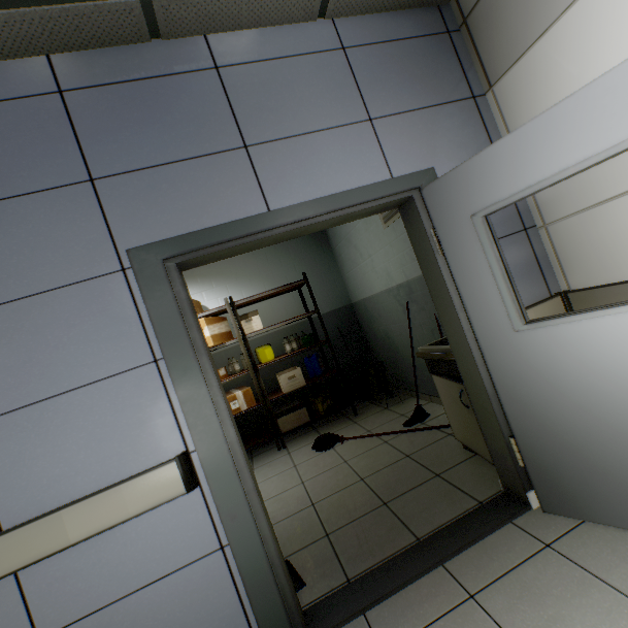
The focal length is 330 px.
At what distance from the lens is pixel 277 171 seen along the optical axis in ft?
6.24

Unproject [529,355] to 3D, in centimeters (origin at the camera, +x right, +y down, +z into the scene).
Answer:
(115, 22, 176)

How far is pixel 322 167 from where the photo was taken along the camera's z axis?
1.96 m

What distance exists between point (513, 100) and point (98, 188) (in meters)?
2.53

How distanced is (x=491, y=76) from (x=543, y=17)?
400mm

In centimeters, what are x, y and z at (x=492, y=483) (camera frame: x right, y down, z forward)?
(128, 122, 238)

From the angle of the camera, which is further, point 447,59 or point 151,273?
point 447,59

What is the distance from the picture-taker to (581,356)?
1.59m

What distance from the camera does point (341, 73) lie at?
2057 mm

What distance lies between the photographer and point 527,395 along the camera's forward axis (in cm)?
182

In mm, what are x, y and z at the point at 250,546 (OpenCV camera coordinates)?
(-316, 1146, 1637)

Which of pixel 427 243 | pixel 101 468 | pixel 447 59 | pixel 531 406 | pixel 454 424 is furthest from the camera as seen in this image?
pixel 454 424

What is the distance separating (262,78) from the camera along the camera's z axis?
1939 millimetres

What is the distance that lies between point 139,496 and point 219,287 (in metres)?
4.16

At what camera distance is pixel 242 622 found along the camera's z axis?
1624mm

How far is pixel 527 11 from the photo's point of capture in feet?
6.16

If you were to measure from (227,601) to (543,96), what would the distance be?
3.25 m

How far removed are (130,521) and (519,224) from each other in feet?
9.32

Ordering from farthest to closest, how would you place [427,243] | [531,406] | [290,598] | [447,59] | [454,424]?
[454,424] > [447,59] > [427,243] > [531,406] > [290,598]

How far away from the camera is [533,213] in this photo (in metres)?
2.25

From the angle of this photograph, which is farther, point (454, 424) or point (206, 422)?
point (454, 424)

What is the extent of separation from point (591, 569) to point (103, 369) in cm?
249

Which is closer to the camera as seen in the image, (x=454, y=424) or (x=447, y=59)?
(x=447, y=59)
